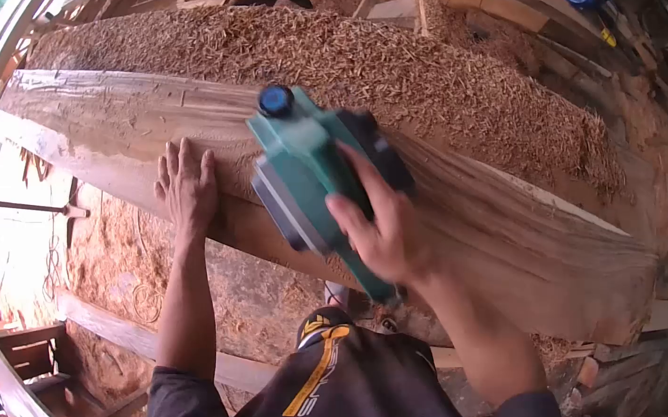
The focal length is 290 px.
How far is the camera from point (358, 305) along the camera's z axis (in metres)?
1.39

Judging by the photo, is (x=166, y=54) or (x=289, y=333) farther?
(x=289, y=333)

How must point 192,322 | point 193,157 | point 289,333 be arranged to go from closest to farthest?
1. point 192,322
2. point 193,157
3. point 289,333

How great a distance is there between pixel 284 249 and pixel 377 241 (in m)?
0.21

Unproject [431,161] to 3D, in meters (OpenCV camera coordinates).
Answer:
(0.153, -0.074, 0.434)

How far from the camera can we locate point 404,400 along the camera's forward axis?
0.29m

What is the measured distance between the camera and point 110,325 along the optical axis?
1.23 meters

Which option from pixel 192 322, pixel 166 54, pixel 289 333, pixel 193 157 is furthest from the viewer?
pixel 289 333

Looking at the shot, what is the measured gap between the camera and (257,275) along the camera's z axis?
1372mm

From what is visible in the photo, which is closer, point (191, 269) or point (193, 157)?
point (191, 269)

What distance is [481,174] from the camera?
16.96 inches

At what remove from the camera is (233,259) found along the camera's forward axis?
4.610 ft

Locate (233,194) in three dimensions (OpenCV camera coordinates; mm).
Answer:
(-157, -22, 437)

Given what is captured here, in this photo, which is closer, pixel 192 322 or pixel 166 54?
pixel 192 322

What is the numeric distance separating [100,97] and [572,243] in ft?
3.47

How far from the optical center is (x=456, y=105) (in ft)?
1.63

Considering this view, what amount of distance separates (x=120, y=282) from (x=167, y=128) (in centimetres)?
153.1

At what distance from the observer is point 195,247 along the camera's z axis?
37.5 cm

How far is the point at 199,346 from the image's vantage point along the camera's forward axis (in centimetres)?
32.7

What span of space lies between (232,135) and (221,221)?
0.14 metres

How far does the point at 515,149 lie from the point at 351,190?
1.356 feet

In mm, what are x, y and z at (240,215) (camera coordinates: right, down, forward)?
(-147, 11, 439)

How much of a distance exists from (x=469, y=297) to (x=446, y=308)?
2.7 centimetres
